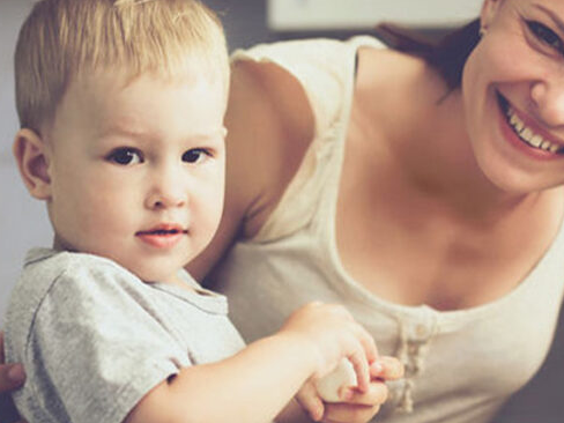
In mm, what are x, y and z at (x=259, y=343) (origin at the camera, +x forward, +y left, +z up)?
(729, 15, -86)

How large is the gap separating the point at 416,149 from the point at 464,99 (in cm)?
13

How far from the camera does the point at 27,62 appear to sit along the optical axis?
76cm

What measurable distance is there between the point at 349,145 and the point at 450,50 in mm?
139

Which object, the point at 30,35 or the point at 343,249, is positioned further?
the point at 343,249

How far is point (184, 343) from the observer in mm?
738

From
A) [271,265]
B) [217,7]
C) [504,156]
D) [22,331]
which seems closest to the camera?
[22,331]

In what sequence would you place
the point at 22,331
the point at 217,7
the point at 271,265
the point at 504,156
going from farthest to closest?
the point at 217,7
the point at 271,265
the point at 504,156
the point at 22,331

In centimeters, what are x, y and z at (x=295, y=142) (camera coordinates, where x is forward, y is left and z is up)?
(109, -1, 7)

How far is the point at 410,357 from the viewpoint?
42.7 inches

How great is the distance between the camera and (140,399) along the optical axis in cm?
65

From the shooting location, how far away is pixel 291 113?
1.09m

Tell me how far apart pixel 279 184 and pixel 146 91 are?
1.26ft

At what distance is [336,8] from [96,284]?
1126 mm

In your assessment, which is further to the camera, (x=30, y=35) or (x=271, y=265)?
(x=271, y=265)

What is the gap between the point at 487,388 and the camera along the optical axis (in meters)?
1.15

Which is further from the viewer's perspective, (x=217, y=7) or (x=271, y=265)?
(x=217, y=7)

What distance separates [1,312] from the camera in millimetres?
2189

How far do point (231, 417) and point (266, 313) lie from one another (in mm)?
429

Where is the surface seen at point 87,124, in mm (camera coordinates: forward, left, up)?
(728, 126, 57)

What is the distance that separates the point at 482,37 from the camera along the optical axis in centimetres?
102

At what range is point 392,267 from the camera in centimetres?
112

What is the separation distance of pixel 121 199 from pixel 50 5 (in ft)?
0.50
